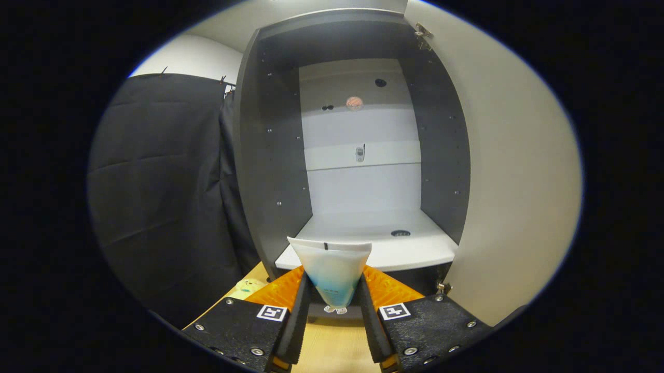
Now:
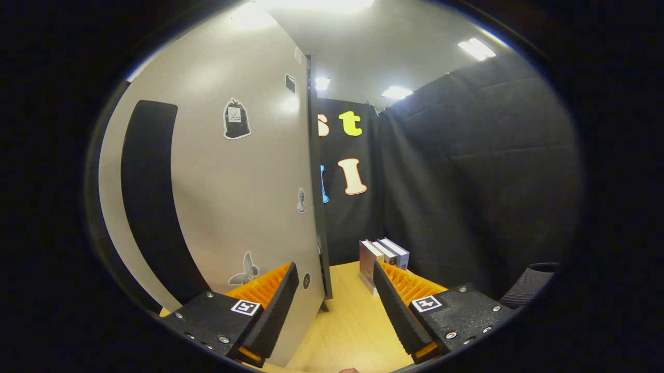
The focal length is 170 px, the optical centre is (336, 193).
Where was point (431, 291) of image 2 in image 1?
on the gripper
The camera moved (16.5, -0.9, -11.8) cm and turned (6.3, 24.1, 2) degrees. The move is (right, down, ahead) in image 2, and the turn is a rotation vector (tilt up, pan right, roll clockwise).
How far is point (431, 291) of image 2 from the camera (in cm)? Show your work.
In image 1: it moves with the camera, so can't triangulate
Depth by eye ≈ 8.0 cm
